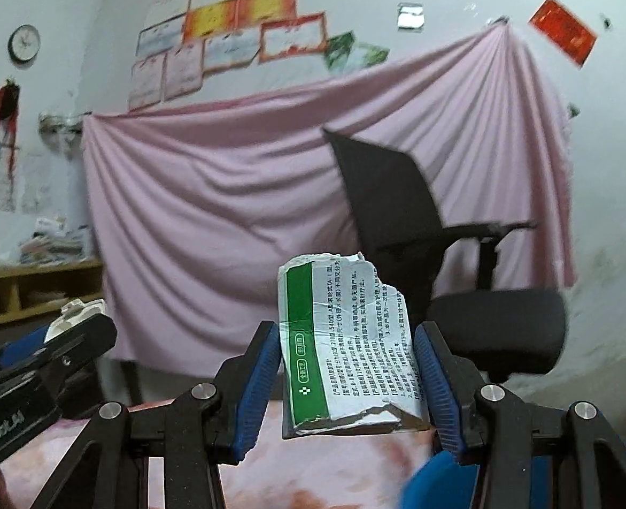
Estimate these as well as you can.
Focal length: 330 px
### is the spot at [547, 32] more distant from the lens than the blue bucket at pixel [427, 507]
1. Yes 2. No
1

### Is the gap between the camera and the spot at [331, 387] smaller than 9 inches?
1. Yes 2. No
1

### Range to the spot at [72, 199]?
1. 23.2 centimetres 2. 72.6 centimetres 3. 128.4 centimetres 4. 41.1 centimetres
3

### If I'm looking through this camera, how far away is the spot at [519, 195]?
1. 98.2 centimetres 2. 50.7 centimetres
1

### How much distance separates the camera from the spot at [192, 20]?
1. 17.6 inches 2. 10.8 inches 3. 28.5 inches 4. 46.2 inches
4

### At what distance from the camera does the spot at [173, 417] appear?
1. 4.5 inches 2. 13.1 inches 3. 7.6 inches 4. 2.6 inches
4

